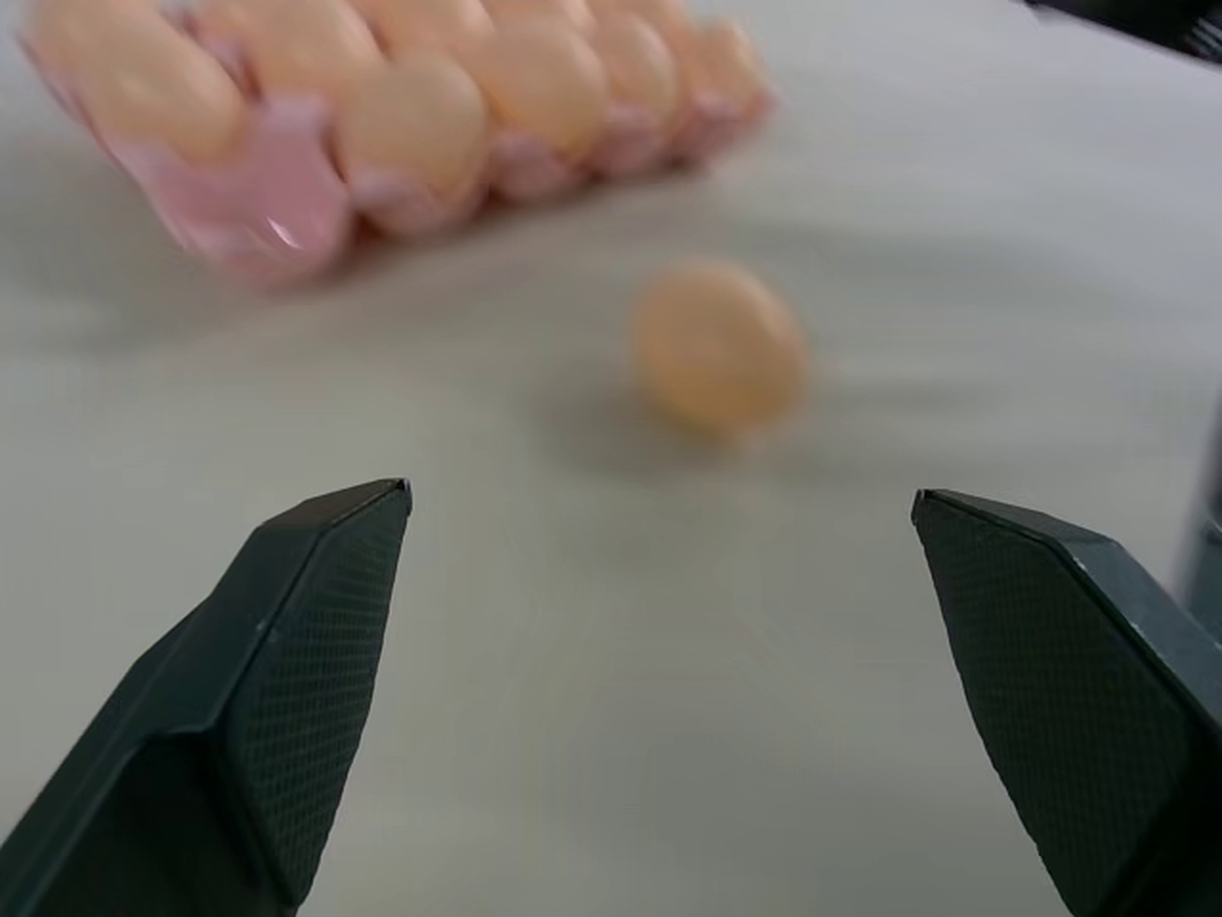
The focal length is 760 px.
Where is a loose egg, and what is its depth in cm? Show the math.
Position in the image: (720, 348)
Edge pixels: (645, 287), (787, 413)
Size in pixels = √((787 − 645)² + (413 − 287)²) = 190 px
Real size ≈ 5.0 cm
Depth = focal length × real size ÷ size in pixels = 760 × 5.0 ÷ 190 = 20.0 cm
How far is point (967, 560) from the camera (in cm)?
8.9
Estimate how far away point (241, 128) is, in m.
0.207
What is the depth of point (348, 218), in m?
0.207
